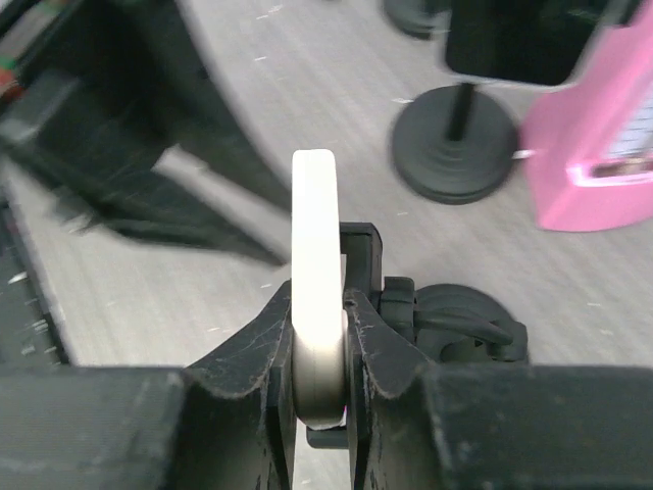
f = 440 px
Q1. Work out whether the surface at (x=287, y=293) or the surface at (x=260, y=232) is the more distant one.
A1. surface at (x=260, y=232)

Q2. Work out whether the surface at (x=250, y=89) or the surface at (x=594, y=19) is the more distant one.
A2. surface at (x=250, y=89)

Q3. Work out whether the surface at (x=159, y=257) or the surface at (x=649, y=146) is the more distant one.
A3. surface at (x=159, y=257)

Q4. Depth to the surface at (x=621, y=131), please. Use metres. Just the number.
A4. 0.272

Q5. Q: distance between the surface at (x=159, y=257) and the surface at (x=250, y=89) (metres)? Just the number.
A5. 0.190

